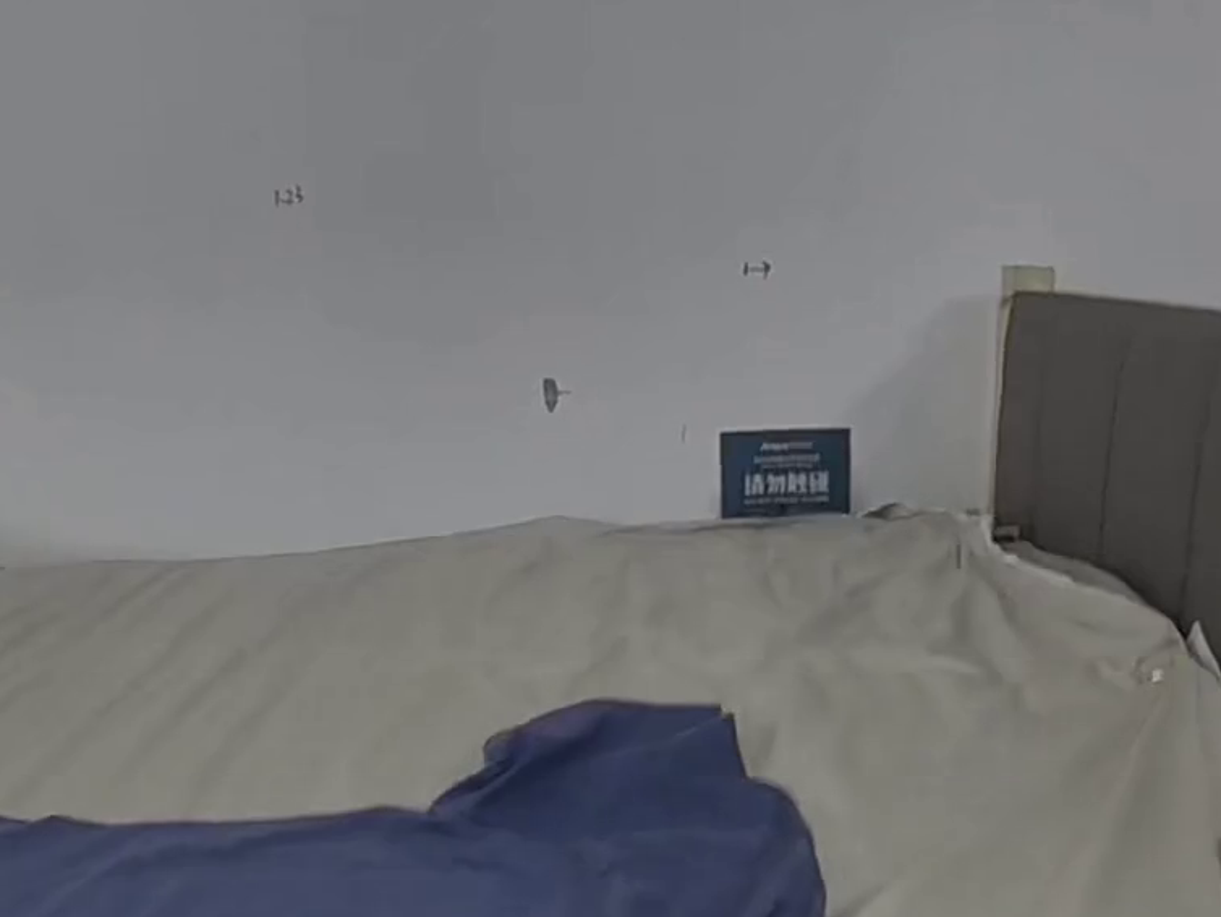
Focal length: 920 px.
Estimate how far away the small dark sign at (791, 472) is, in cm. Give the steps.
Actual span ≈ 17.7 cm
Edges: (721, 475), (851, 471)
Span in pixels = √((851 - 721)² + (475 - 471)²) = 130 px
Distance from the camera = focal length · actual span / span in pixels = 920 · 17.7 / 130 = 125.3 cm
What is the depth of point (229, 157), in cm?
100.6
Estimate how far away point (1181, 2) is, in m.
1.081
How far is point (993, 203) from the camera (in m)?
1.155
